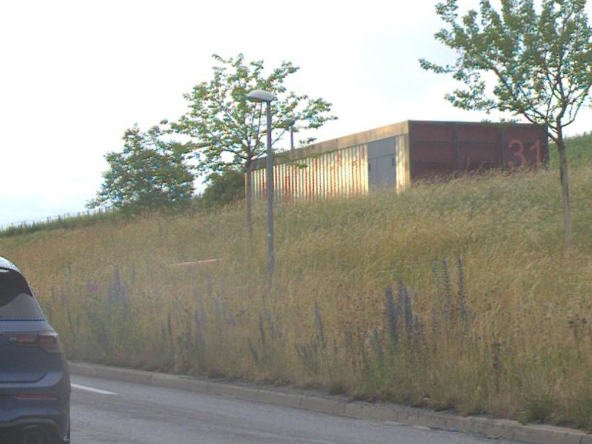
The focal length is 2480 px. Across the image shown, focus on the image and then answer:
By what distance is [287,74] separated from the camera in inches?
2212

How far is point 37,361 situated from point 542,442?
20.4 ft

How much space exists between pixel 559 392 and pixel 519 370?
3.32 feet

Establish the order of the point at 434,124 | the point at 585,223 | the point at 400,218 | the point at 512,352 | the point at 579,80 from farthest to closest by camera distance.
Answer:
the point at 434,124, the point at 400,218, the point at 585,223, the point at 579,80, the point at 512,352

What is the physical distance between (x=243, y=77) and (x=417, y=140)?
56.6ft

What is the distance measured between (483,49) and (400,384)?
20059 mm

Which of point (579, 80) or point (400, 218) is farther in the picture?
point (400, 218)

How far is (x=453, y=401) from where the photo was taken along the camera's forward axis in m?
22.5

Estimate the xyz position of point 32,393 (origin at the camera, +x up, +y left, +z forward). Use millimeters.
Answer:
(-1030, 1592, 15002)

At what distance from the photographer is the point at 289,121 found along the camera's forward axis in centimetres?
5616

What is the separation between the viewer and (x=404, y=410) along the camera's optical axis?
22.8 metres

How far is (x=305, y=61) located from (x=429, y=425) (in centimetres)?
3383

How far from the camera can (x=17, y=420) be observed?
14.9 meters

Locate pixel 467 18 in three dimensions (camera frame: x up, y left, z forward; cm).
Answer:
(355, -302, 4358)

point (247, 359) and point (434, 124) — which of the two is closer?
point (247, 359)

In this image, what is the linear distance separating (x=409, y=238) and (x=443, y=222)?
808 millimetres

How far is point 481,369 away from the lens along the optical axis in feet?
74.8

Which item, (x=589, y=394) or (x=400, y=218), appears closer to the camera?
(x=589, y=394)

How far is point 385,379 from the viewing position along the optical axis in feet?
79.3

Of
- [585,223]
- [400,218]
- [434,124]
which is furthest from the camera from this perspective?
[434,124]

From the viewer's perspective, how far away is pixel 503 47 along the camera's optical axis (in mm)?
42829

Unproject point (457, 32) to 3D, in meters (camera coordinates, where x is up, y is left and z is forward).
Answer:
(3.29, -2.83, 43.41)

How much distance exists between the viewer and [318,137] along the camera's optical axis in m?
55.6
